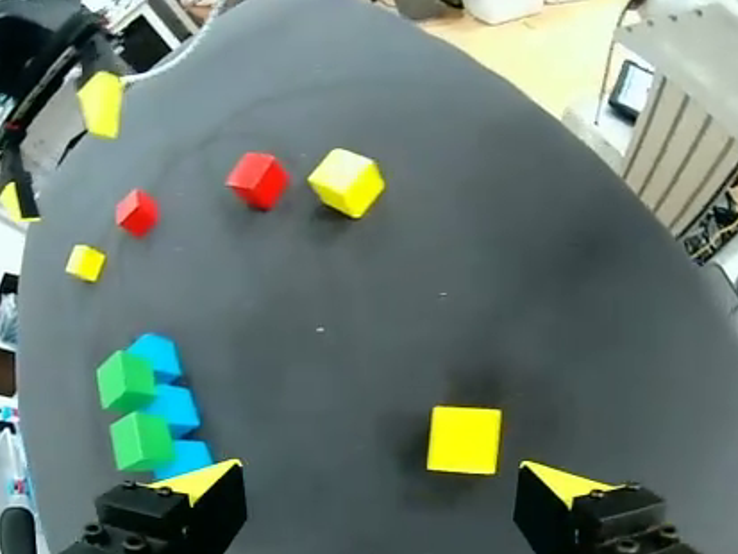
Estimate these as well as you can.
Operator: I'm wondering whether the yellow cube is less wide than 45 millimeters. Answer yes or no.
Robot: Yes.
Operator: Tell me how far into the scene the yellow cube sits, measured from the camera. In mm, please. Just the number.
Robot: 164
